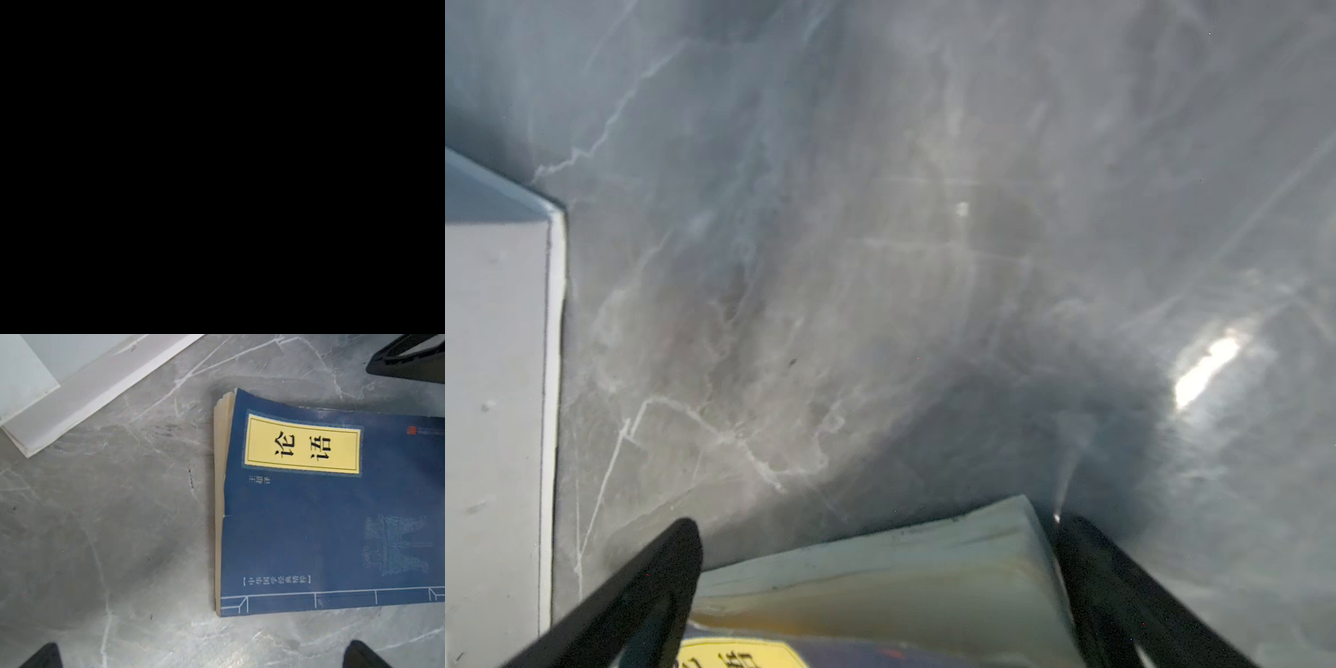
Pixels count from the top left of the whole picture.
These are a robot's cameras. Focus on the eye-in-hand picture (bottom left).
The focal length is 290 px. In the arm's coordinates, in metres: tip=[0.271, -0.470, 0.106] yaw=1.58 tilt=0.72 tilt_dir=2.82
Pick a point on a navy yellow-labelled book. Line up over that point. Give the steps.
Navy yellow-labelled book: at (334, 516)
Where the gripper would land: (161, 614)
Gap right in the picture ≈ 0.117 m
Gap up in the picture ≈ 0.057 m
Picture right, in the arm's axes = (cos(yaw), sin(yaw)) = (cos(1.58), sin(1.58)) = (-0.009, 1.000)
Picture up, in the arm's axes = (-sin(yaw), cos(yaw)) = (-1.000, -0.009)
Move = gap right * picture right + gap up * picture up = 0.117 * (-0.009, 1.000) + 0.057 * (-1.000, -0.009) = (-0.058, 0.116) m
Goal = tip + move = (0.271, -0.470) + (-0.058, 0.116) = (0.213, -0.354) m
Distance to move = sqrt((-0.058)^2 + 0.116^2) = 0.130 m
Lined up before moving (within 0.02 m)? 0.130 >= 0.02, so no
